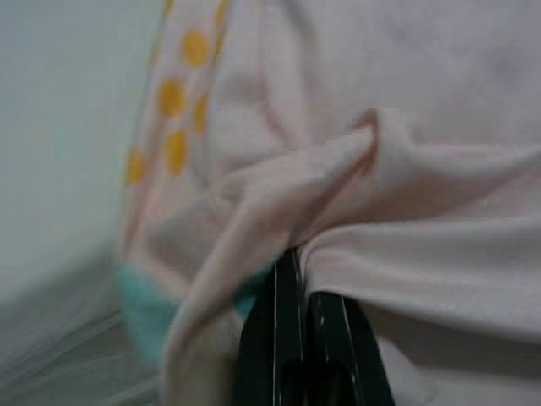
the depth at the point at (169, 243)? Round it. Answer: 10 cm
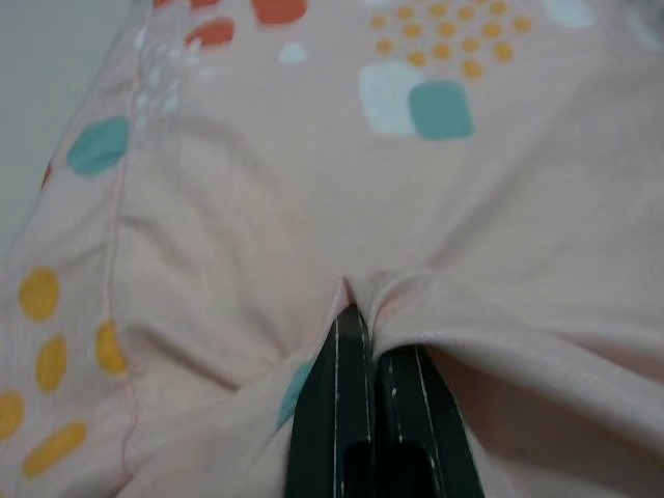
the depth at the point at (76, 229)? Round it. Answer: 14 cm
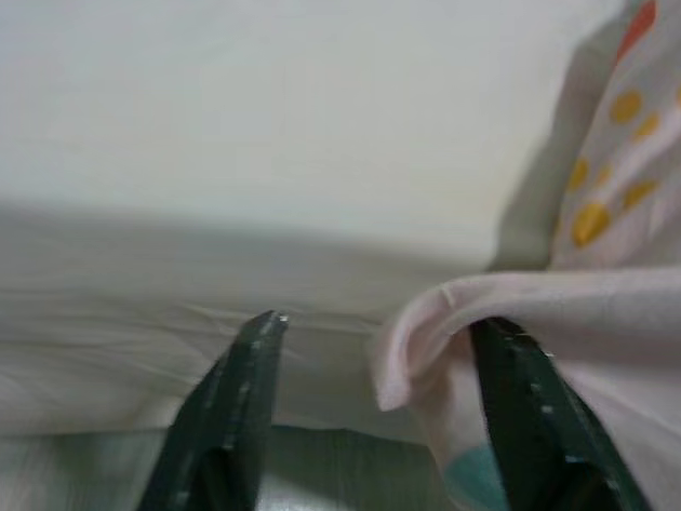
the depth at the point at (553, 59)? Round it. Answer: 27 cm
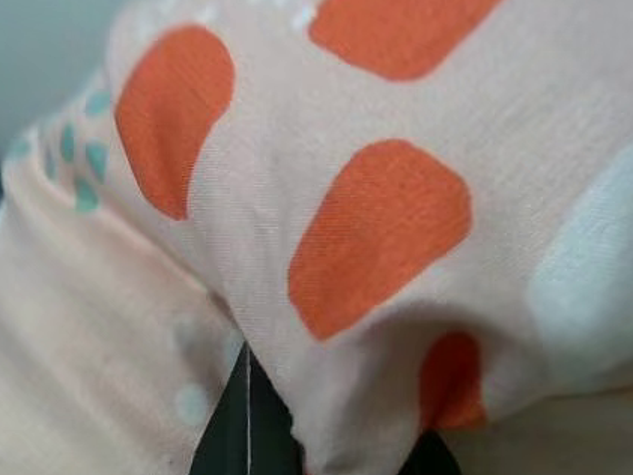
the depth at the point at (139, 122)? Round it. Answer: 9 cm
